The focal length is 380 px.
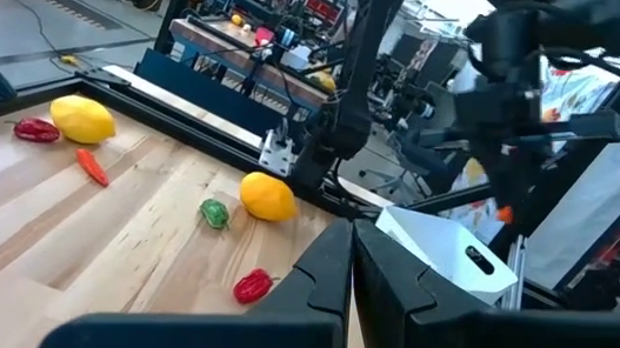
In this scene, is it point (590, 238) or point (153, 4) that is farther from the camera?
point (153, 4)

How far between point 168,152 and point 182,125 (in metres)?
0.07

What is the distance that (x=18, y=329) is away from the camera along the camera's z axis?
24.3cm

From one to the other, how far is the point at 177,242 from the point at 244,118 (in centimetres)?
122.3

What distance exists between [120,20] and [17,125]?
15.734 feet

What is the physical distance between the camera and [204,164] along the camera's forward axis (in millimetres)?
560

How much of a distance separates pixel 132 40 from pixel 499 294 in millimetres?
4470

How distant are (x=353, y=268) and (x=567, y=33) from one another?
1.196 ft

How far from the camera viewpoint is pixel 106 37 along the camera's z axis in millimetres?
3765

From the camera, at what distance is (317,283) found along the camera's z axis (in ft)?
0.22

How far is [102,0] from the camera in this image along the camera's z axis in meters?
4.80

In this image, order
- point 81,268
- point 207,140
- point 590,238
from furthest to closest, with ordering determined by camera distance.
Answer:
1. point 590,238
2. point 207,140
3. point 81,268

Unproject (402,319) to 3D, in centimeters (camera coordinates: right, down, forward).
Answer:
(1.5, 2.3, 6.1)

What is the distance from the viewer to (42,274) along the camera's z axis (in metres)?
0.28

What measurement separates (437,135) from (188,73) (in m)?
1.31

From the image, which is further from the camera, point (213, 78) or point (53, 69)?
point (53, 69)

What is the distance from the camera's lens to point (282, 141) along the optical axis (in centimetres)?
72.7

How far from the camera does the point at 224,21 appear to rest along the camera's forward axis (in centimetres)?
211.3

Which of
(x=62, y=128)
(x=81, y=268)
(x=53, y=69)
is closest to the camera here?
(x=81, y=268)

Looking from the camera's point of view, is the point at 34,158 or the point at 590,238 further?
the point at 590,238

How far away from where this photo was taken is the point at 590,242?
236.1cm

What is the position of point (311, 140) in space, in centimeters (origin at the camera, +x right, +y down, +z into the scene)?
(0.2, -5.2, 59.3)

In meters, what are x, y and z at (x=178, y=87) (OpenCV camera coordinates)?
(-0.530, -0.348, 1.542)
